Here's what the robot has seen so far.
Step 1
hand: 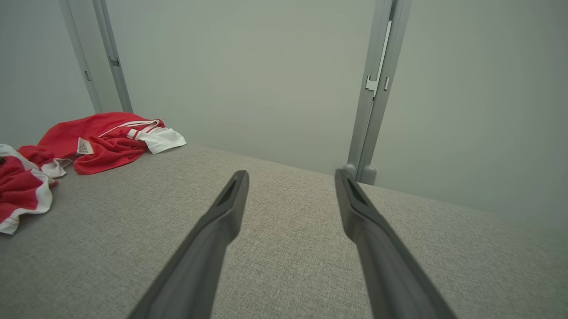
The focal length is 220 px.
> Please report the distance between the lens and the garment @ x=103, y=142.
0.337m
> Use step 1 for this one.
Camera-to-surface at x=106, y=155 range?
0.331m
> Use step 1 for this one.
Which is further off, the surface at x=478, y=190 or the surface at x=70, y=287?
the surface at x=478, y=190
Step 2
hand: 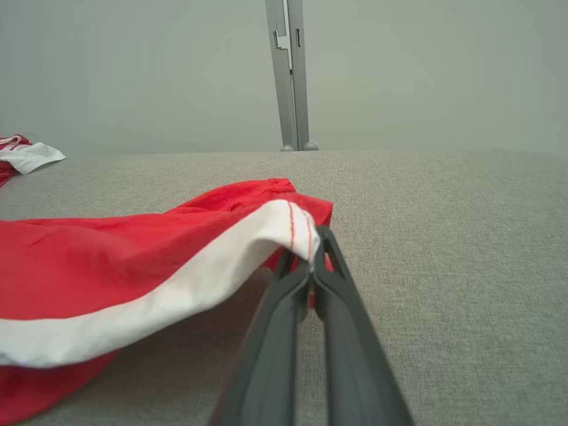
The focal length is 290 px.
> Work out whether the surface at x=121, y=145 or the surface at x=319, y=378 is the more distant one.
the surface at x=121, y=145
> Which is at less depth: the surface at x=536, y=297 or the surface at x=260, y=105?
the surface at x=536, y=297
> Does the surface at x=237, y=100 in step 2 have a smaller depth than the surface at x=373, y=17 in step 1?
no
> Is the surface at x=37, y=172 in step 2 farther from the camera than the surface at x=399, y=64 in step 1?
no
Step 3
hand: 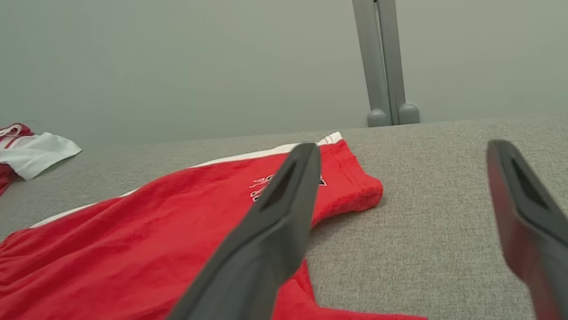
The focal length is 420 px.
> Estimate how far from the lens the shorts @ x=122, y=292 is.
0.287m
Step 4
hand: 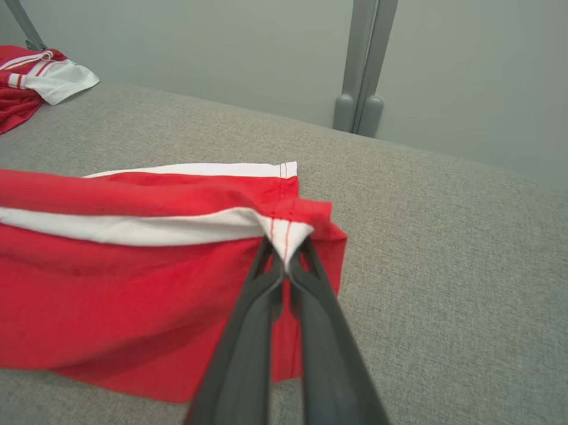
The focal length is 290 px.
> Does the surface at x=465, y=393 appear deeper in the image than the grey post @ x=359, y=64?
no
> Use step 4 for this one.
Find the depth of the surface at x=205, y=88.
0.729m
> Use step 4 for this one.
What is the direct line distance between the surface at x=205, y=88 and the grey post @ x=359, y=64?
0.372m
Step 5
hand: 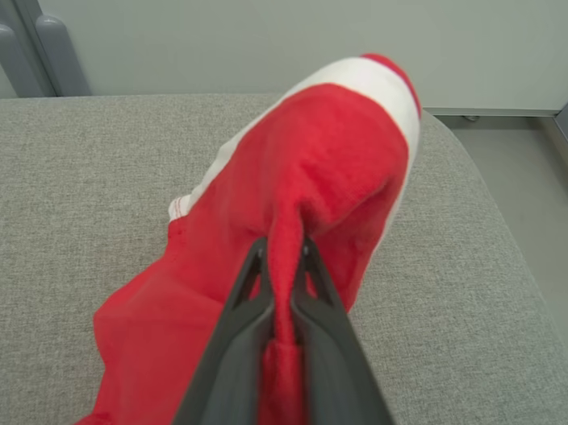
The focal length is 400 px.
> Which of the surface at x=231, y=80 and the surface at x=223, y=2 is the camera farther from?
the surface at x=231, y=80
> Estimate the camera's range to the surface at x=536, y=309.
0.243m
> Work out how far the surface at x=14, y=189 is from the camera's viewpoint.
0.229m
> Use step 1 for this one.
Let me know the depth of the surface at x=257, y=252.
0.208m
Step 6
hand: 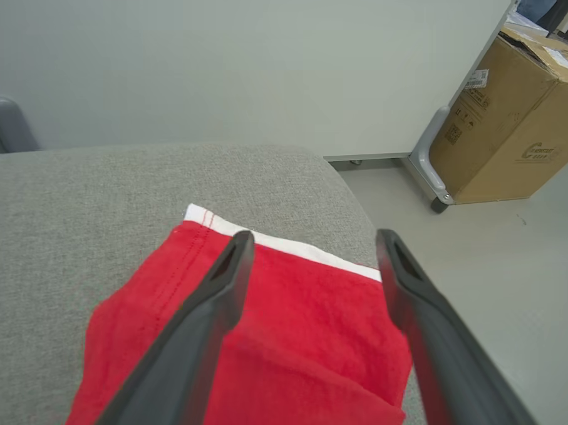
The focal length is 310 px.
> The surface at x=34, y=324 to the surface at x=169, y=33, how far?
0.476m
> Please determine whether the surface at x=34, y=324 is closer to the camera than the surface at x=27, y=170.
yes
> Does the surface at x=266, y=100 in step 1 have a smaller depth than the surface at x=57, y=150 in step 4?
no
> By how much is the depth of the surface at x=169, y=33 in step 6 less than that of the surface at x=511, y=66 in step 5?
0.189m
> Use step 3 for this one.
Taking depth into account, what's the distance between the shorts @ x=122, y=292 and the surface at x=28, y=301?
0.052m
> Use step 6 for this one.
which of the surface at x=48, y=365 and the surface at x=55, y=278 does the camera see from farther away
the surface at x=55, y=278
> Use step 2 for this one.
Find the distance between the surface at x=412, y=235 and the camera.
0.241m
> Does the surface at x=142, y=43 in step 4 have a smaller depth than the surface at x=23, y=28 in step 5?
no
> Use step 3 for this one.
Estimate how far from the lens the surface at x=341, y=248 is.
0.286m
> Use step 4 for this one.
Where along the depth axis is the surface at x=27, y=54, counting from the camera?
0.389m
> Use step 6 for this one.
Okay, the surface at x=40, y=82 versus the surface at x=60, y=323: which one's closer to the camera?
the surface at x=60, y=323
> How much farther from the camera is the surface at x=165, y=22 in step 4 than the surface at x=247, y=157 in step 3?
0.224m
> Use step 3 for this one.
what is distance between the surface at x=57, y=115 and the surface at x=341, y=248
0.811m
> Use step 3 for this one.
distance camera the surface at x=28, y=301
0.288m
